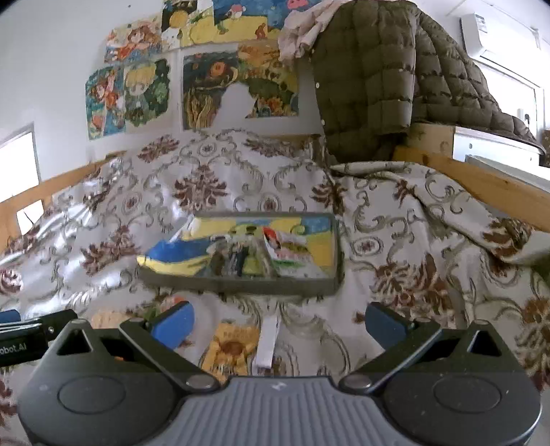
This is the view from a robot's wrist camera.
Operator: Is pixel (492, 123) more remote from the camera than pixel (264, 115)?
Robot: no
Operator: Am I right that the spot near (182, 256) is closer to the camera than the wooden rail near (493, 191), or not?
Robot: no
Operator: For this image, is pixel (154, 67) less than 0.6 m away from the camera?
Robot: no
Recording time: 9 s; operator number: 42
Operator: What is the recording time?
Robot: The recording time is 9 s.
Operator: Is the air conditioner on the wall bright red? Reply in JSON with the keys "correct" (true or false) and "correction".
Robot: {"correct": false, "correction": "The air conditioner is white."}
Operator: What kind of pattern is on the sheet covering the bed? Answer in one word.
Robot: Floral
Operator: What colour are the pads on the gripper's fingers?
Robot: The pads on the gripper's fingers are blue.
